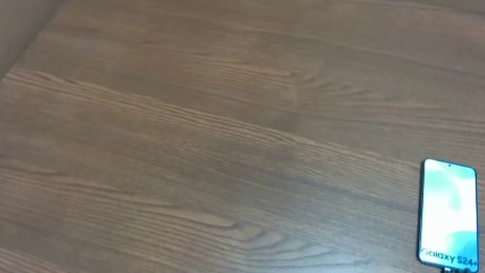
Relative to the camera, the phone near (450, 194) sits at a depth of 47.8cm.
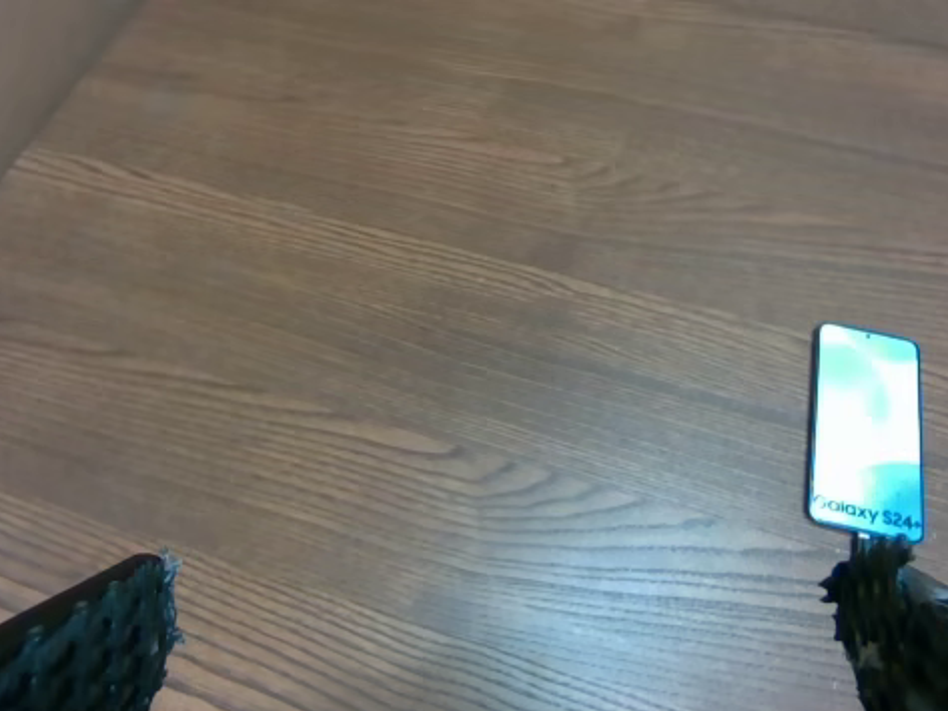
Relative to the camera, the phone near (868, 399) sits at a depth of 47.5cm.
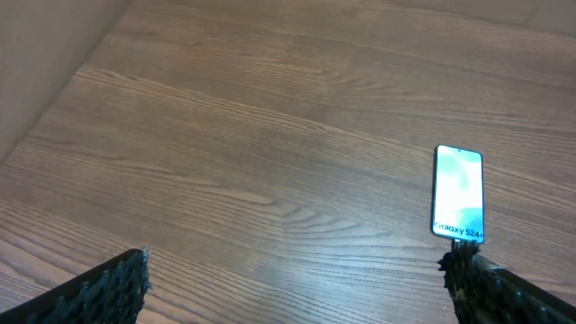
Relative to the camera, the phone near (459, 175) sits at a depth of 47.9cm.
